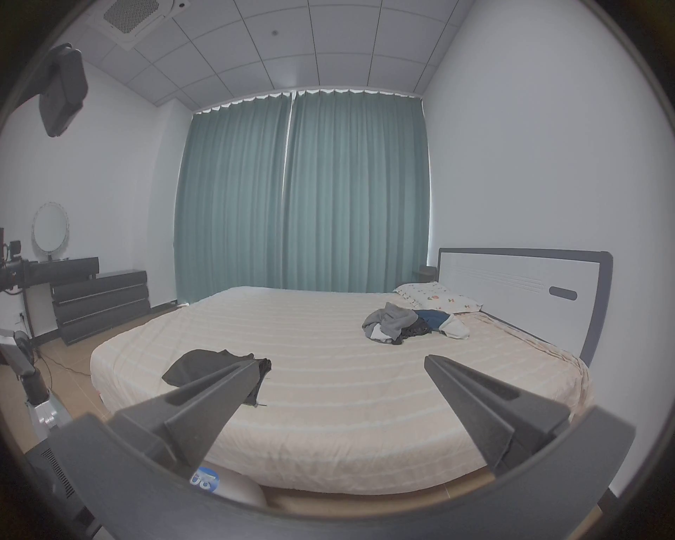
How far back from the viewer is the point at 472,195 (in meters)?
1.154

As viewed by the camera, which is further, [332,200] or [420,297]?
[332,200]

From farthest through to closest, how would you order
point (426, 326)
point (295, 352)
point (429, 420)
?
point (426, 326)
point (295, 352)
point (429, 420)

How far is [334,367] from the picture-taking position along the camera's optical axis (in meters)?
0.574

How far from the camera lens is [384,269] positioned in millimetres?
2018

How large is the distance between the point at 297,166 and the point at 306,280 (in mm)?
1319

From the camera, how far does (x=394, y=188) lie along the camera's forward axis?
1908mm

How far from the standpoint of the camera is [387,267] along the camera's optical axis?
6.649 ft

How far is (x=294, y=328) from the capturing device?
86.1 cm

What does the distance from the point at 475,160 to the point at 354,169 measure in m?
1.240

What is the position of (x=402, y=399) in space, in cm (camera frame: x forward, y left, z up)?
(41.9, -17.7, -35.2)

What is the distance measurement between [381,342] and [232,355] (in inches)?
23.57

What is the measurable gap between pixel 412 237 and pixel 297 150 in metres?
1.668

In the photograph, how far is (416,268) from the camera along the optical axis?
2031 millimetres

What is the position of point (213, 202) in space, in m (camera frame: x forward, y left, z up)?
(1.958, 1.565, 0.858)

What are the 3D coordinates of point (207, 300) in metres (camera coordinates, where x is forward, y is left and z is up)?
(1.180, 0.968, -0.221)

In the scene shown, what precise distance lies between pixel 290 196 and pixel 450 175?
1677 mm

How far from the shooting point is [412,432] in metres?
0.311

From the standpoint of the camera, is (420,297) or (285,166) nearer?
(420,297)

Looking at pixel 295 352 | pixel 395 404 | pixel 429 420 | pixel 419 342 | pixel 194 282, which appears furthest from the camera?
pixel 194 282

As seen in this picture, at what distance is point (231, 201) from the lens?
195.6 centimetres

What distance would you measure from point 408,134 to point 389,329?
229.3 cm

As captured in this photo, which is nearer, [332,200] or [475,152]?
[475,152]
